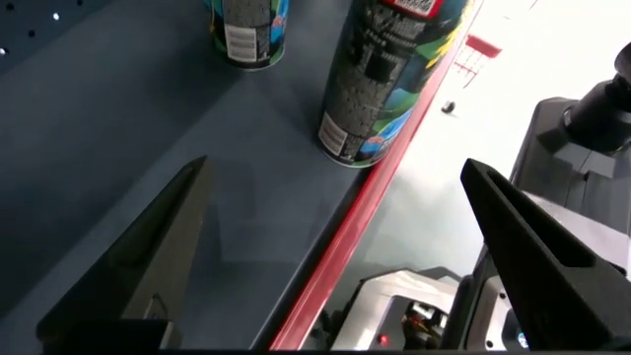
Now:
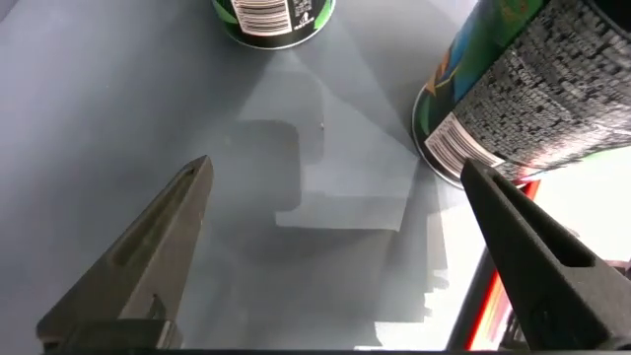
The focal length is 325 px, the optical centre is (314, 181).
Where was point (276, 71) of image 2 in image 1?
[240, 87]
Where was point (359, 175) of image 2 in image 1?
[280, 149]
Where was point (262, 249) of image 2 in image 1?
[215, 181]
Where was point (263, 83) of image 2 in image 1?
[232, 93]
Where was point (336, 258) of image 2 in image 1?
[260, 191]
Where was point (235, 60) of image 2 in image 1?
[216, 78]
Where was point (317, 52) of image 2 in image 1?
[267, 82]
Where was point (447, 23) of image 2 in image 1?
hidden
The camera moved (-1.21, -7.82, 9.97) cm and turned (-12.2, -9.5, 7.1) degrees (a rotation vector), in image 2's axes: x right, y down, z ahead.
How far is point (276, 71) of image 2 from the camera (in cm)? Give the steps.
Match in image 1: (240, 87)
Lens distortion: small
Without the rotation = (240, 87) rotated by (12.2, 9.5, -7.1) degrees = (275, 17)
Parallax in y = 17 - 71 = -54 px
Pixels from centre = 17 - 181 = -164 px
Depth = (focal length * move down - pixels from centre * move ahead) / parallax = (325 * (-7.82) - (-164) * 9.97) / (-54) = (-2541.5 - (-1635.08)) / (-54) = -906.42 / (-54) = 16.8 cm
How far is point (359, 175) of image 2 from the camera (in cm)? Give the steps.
Match in image 1: (280, 149)
Lens distortion: small
Without the rotation = (280, 149) rotated by (12.2, 9.5, -7.1) degrees = (326, 78)
Parallax in y = 78 - 175 = -97 px
Pixels from centre = 78 - 181 = -103 px
Depth = (focal length * move down - pixels from centre * move ahead) / parallax = (325 * (-7.82) - (-103) * 9.97) / (-97) = (-2541.5 - (-1026.91)) / (-97) = -1514.59 / (-97) = 15.6 cm
